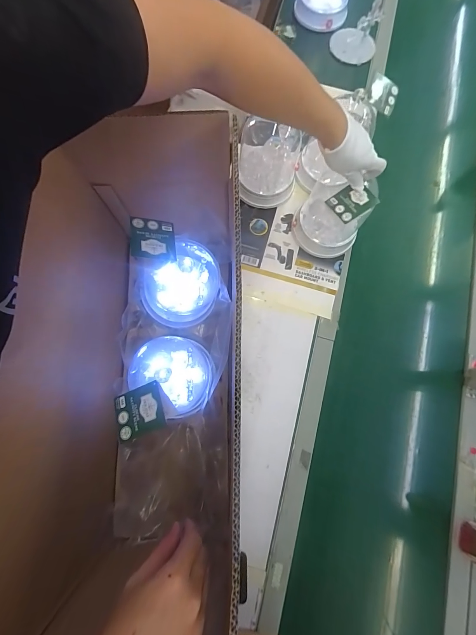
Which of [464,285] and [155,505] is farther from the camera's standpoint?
[464,285]

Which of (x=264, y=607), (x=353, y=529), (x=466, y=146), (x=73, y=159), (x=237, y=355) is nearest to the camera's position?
(x=237, y=355)

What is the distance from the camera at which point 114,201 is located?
0.446 meters

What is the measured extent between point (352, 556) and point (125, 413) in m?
0.764

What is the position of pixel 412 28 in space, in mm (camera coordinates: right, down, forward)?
(843, -1396, 1399)

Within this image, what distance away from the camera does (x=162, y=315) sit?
569 millimetres

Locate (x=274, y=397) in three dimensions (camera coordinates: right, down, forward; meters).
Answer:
(0.077, 0.170, 0.618)

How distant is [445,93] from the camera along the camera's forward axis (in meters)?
0.855

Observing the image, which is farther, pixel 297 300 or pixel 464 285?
pixel 464 285

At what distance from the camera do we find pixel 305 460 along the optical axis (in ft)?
1.968

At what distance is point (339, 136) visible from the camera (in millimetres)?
408

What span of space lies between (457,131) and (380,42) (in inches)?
18.73

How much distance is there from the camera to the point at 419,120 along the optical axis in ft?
2.872

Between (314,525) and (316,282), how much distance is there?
71.9cm

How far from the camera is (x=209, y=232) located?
55.4 centimetres

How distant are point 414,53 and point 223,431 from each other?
1.807 meters

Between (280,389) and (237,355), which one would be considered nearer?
(237,355)

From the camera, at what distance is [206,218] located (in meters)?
0.534

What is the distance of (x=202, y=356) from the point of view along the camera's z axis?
561 mm

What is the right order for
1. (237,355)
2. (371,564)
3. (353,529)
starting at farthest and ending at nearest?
(353,529)
(371,564)
(237,355)

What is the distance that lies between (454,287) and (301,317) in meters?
1.114

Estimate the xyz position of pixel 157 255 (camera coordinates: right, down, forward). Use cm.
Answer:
(-11.8, -8.9, 42.1)

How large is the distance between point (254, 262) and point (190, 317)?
8.47 inches
